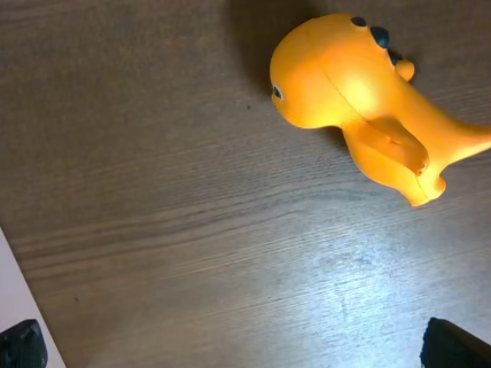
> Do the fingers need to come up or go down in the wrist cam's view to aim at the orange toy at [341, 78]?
Up.
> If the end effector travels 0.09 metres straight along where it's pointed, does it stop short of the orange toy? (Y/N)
Y.
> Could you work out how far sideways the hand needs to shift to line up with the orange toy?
Right by 0.062 metres.
